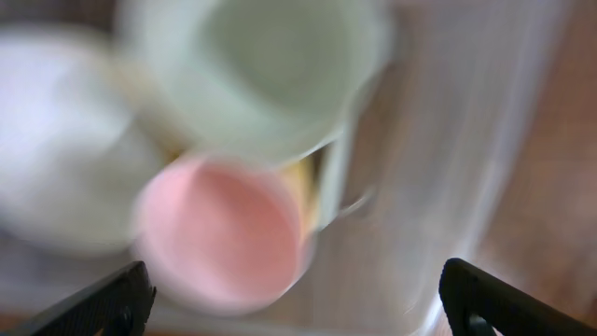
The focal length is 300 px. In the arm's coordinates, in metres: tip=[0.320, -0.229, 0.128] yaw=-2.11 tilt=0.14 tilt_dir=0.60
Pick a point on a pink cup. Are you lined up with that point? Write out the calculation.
Pink cup: at (220, 248)
Spot straight below the gripper: (308, 215)
Offset right in the picture ~ -0.040 m
Offset up in the picture ~ -0.019 m
Picture right, in the arm's axes = (cos(yaw), sin(yaw)) = (cos(-2.11), sin(-2.11)) = (-0.513, -0.858)
Picture up, in the arm's axes = (-sin(yaw), cos(yaw)) = (0.858, -0.513)
Move = offset right * picture right + offset up * picture up = -0.040 * (-0.513, -0.858) + (-0.019) * (0.858, -0.513) = (0.004, 0.044) m
New position = tip + move = (0.320, -0.229) + (0.004, 0.044) = (0.324, -0.185) m
Length of the move = sqrt(0.004**2 + 0.044**2) = 0.044 m
Lined up (within 0.02 m)? 0.044 >= 0.02, so no
